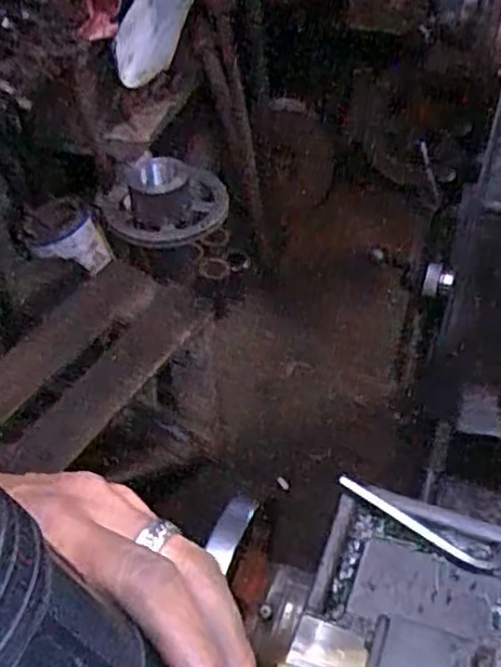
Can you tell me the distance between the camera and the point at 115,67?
59.34 inches

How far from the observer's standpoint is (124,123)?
1563 millimetres

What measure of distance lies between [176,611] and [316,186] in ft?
5.475

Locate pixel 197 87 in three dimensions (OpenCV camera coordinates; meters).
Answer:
(-0.129, -0.592, 1.773)

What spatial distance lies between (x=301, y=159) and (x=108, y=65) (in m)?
0.529

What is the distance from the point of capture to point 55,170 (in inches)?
61.75

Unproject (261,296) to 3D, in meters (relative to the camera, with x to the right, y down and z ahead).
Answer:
(0.024, -0.089, 1.764)

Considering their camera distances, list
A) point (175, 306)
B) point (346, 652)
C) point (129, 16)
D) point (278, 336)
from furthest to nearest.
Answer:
point (278, 336) → point (129, 16) → point (175, 306) → point (346, 652)

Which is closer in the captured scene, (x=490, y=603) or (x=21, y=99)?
(x=490, y=603)

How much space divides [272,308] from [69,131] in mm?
607

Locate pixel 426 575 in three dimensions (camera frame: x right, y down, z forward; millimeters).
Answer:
(102, 140, 436)

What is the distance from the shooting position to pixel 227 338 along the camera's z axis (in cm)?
175.0

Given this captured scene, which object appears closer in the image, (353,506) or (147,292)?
(353,506)

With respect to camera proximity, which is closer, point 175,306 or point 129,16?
point 175,306

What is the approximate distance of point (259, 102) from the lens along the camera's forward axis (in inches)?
69.96

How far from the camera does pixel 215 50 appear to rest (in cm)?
171.7

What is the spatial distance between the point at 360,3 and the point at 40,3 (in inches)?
28.33

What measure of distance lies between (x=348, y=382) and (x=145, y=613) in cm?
137.2

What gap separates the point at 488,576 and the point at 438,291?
49.5 cm

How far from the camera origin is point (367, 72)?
1.648 meters

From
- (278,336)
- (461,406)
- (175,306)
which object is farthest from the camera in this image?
(278,336)

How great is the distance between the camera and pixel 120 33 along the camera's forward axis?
1480 millimetres

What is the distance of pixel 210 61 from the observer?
1722 mm
